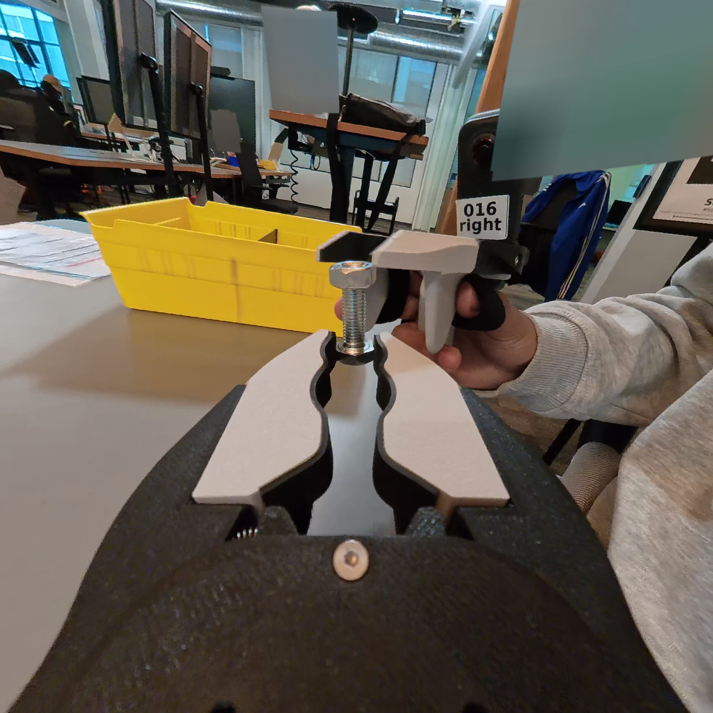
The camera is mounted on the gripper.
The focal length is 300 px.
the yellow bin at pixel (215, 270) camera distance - 32 centimeters
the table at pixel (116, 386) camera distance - 25 centimeters
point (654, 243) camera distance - 222 centimeters
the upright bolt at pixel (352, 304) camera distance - 12 centimeters
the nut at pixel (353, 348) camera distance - 13 centimeters
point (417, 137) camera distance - 136 centimeters
